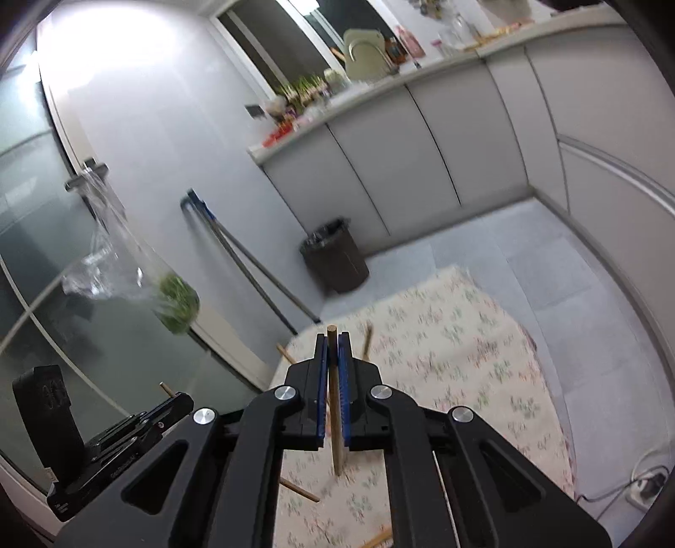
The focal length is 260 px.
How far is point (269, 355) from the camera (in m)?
0.886
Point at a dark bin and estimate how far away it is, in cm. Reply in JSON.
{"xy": [331, 253], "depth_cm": 115.7}
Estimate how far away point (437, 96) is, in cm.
84.5
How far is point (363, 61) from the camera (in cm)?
105.1
